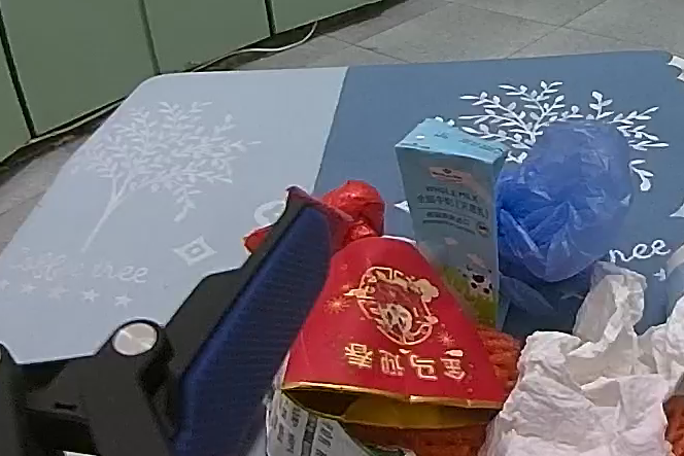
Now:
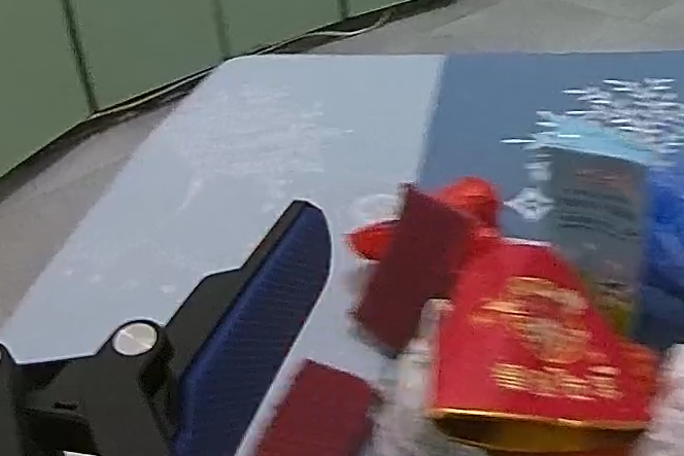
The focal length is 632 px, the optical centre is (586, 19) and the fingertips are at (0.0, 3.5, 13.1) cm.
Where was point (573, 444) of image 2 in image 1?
[426, 421]
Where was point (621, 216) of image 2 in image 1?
[473, 212]
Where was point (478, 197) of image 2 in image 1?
[358, 198]
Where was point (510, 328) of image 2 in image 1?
[363, 312]
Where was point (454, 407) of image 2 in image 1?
[305, 380]
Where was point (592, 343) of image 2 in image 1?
[443, 328]
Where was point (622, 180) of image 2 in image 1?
[471, 177]
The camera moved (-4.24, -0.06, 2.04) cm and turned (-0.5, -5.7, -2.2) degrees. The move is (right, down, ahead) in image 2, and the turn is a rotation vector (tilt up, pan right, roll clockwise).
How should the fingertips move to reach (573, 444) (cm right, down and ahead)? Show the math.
Match in image 1: (426, 421)
Lens distortion: too large to triangulate
Depth by eye ≈ 18.8 cm
Right of the camera ≈ -0.5 cm
Down from the camera ≈ 15.1 cm
From the fingertips = (right, down, depth) - fingertips = (-0.5, 15.1, 18.8) - (0.0, 3.5, 13.1) = (-0.5, 11.6, 5.7) cm
If I closed now, would that point be between the fingertips? no
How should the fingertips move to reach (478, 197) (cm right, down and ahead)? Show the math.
Match in image 1: (358, 198)
Lens distortion: too large to triangulate
Depth by eye ≈ 33.7 cm
Right of the camera ≈ -6.0 cm
Down from the camera ≈ 9.8 cm
From the fingertips = (right, down, depth) - fingertips = (-6.0, 9.8, 33.7) - (0.0, 3.5, 13.1) = (-6.0, 6.3, 20.6) cm
If I closed now, would that point be between the fingertips? no
